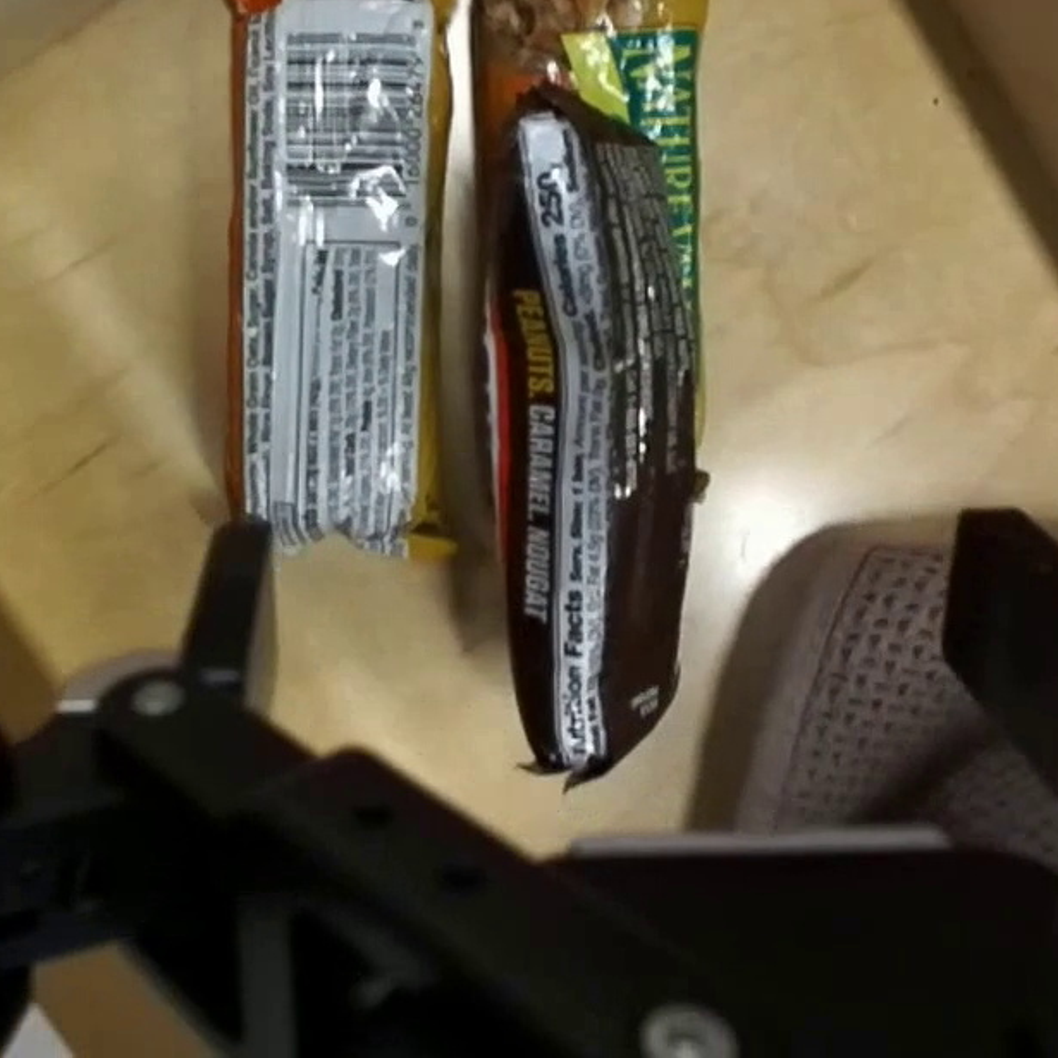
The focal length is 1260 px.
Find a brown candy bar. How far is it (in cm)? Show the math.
Position in the image: (596, 456)
Edges: (571, 93), (619, 762)
Span in pixels = sqrt((619 - 571)**2 + (762 - 93)**2) = 671 px
Physical span ~ 11.8 cm
Distance from the camera = focal length * physical span / span in pixels = 1260 * 11.8 / 671 = 22.2 cm
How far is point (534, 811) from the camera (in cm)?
27.2
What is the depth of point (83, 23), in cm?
25.1
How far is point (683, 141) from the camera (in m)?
0.230
